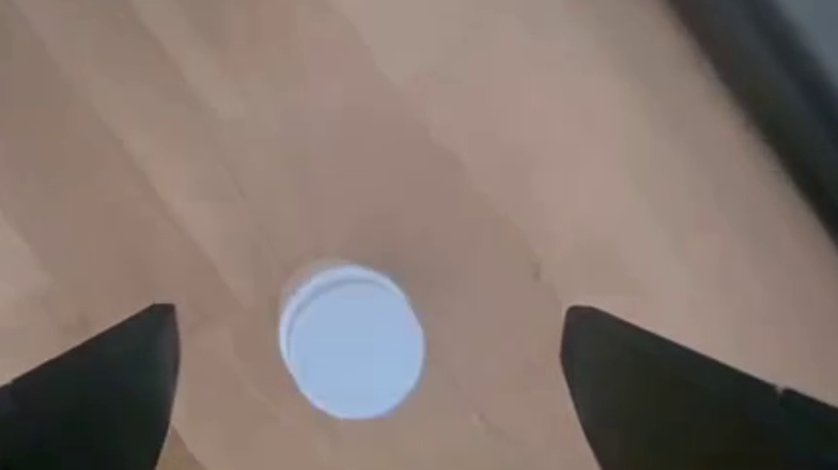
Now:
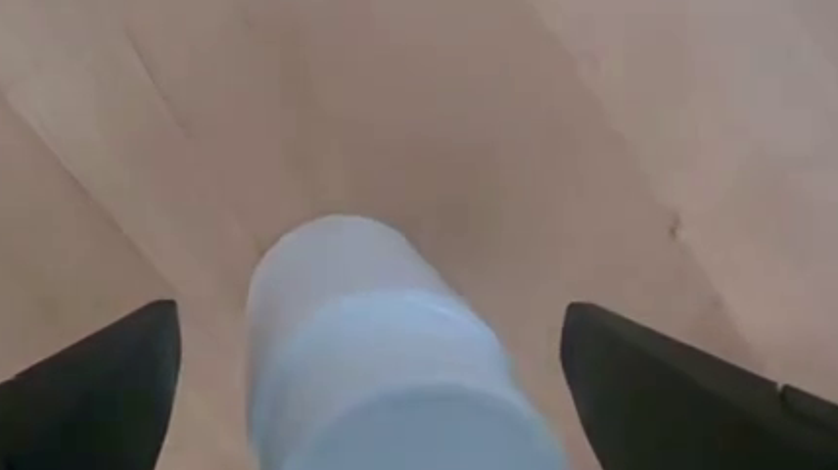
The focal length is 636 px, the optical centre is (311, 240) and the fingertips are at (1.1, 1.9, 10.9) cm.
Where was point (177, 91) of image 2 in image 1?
[244, 182]
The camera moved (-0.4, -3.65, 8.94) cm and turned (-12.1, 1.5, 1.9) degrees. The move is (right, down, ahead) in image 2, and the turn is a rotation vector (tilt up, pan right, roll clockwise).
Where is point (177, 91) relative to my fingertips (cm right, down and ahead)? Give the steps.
Same point in image 1: (244, 182)
Lens distortion: small
Without the rotation = (244, 182) rotated by (12.1, -1.5, -1.9) degrees = (220, 44)
Disparity in y = 44 - 91 = -47 px
Pixels from centre = 44 - 240 = -196 px
Depth = (focal length * move down - pixels from centre * move ahead) / disparity = (636 * (-3.65) - (-196) * 8.94) / (-47) = (-2321.4 - (-1752.24)) / (-47) = -569.16 / (-47) = 12.1 cm
Right of the camera = (x - centre x) * depth / focal length = (177 - 311) * 12.1 / 636 = -2.5 cm
Down from the camera = (y - centre y) * depth / focal length = (91 - 240) * 12.1 / 636 = -2.8 cm
Offset = (right, down, depth) - fingertips = (-2.5, -2.8, 12.1) - (1.1, 1.9, 10.9) = (-3.6, -4.7, 1.2) cm
Is that point where the fingertips would close? no
